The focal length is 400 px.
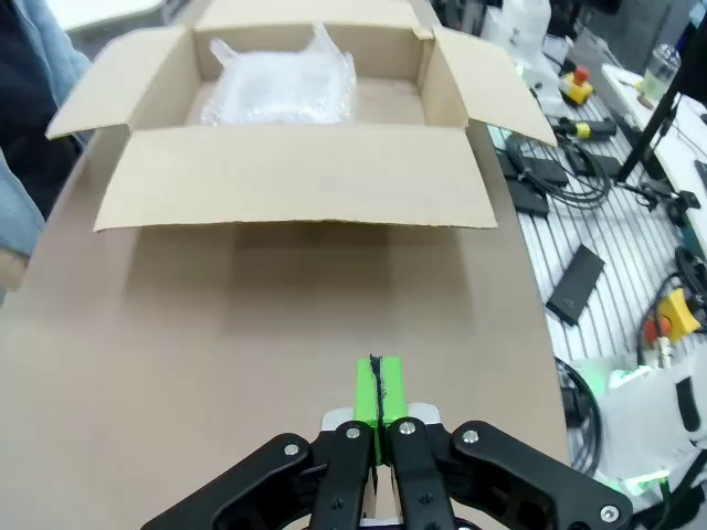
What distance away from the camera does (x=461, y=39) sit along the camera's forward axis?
19.40 inches

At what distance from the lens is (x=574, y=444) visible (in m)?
0.42

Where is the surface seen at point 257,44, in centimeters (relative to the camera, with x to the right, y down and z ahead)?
(-13.9, -33.5, 51.8)

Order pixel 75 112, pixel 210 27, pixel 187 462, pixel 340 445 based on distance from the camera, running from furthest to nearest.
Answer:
1. pixel 210 27
2. pixel 75 112
3. pixel 187 462
4. pixel 340 445

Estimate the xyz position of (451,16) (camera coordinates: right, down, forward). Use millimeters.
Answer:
(724, -1845, 2434)

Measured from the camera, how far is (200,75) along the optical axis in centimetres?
54.9

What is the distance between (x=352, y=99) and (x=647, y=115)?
0.87 metres

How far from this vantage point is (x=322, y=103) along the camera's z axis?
44.4 centimetres

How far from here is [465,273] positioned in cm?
40.7

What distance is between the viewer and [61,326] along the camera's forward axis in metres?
0.34

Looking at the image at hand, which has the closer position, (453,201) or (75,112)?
(453,201)

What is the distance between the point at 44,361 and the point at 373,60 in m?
0.59

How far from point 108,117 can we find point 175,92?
0.435ft

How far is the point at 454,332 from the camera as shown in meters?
0.37

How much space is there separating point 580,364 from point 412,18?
57.6 centimetres

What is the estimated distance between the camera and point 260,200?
305 millimetres

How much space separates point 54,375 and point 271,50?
0.52 metres

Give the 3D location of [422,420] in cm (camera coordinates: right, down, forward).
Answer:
(2.1, 4.5, 11.3)

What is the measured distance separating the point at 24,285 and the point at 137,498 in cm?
28.6

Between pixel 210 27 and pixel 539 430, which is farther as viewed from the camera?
pixel 210 27

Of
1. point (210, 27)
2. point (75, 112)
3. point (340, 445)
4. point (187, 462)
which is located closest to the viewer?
point (340, 445)

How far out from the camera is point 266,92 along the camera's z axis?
0.45 metres

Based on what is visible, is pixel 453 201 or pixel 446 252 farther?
pixel 446 252
